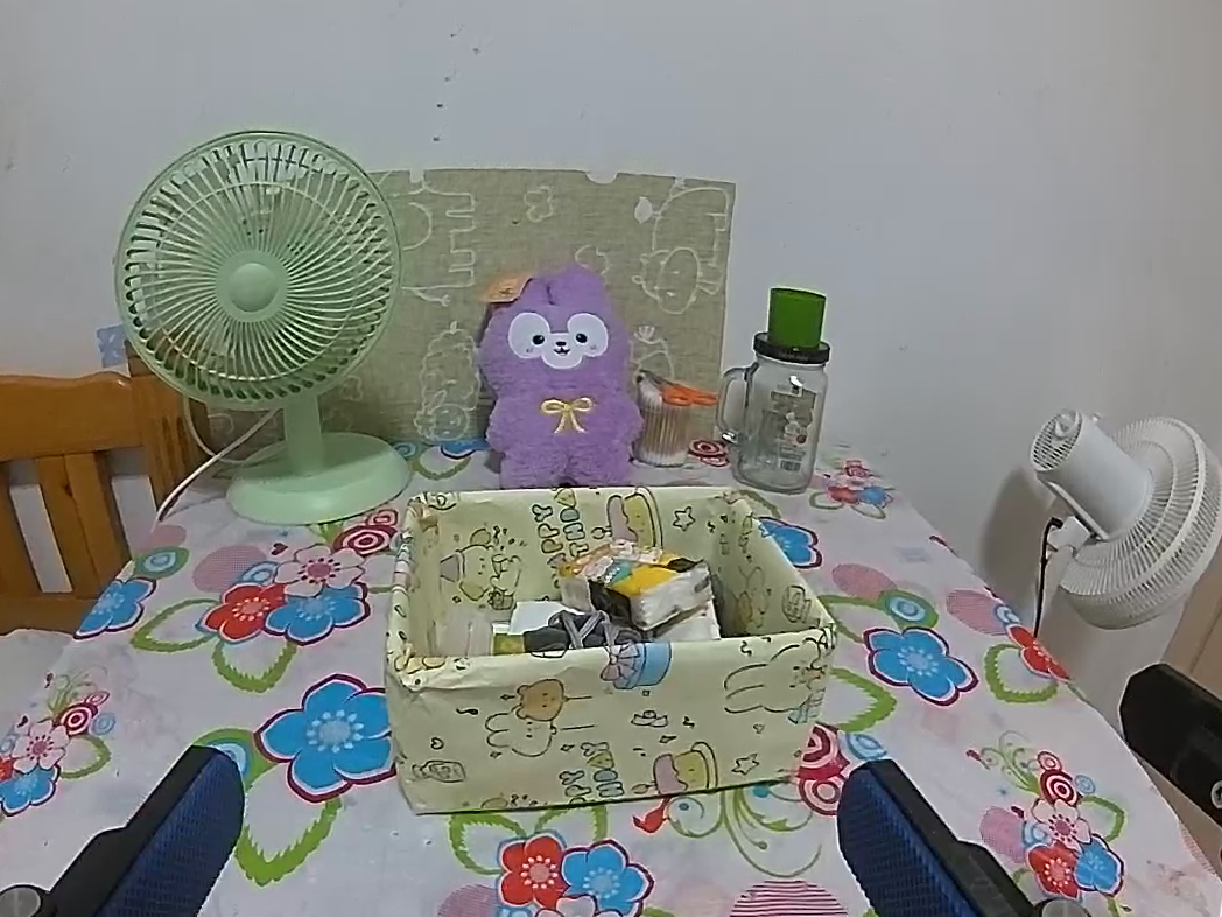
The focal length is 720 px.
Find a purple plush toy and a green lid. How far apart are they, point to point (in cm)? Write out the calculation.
Purple plush toy: at (564, 421), depth ≈ 62.5 cm
Green lid: at (798, 310), depth ≈ 58.9 cm
Offset in the image plane ≈ 23.3 cm
Depth offset = 62.5 - 58.9 = 3.6 cm
Straight-line distance = √(offset in the image plane² + depth offset²) = √(23.3² + 3.6²) = 23.6 cm
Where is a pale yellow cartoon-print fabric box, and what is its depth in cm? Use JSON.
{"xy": [630, 721], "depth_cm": 30.6}
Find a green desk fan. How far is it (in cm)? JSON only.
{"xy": [260, 252], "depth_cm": 44.4}
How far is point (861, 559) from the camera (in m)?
0.551
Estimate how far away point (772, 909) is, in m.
0.281
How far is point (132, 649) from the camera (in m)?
0.436
